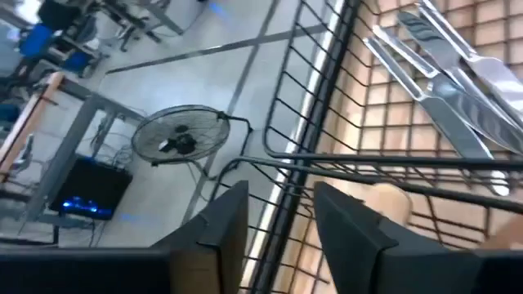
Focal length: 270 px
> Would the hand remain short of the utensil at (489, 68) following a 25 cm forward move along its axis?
no
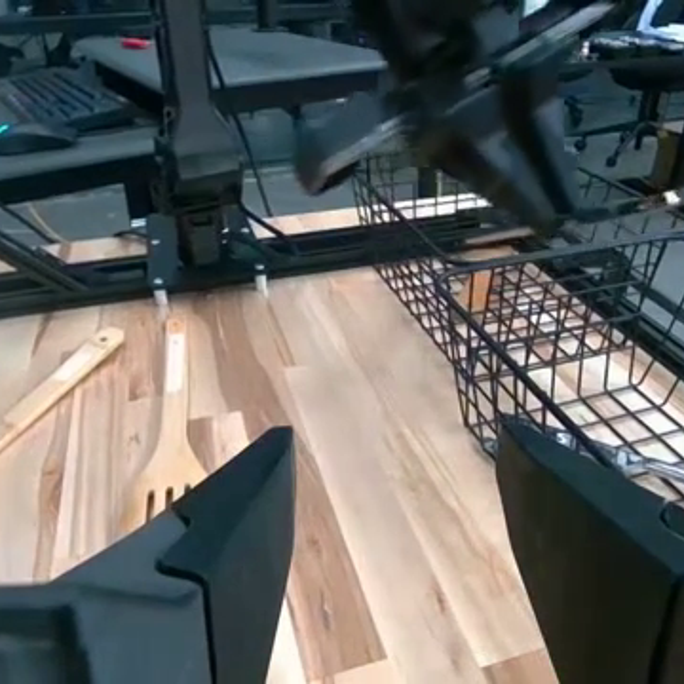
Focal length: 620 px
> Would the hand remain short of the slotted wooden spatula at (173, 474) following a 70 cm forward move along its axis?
no
